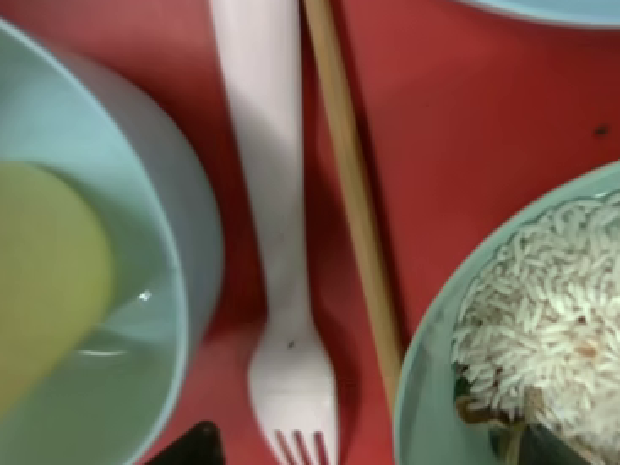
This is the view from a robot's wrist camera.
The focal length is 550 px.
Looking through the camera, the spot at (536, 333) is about 14 centimetres away.
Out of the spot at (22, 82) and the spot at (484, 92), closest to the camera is the spot at (484, 92).
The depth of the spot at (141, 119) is 13 centimetres.
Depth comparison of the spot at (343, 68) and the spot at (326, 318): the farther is the spot at (326, 318).
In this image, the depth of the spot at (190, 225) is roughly 13 centimetres.
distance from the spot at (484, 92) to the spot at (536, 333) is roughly 6 centimetres
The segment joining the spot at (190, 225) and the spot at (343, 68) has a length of 5 centimetres.
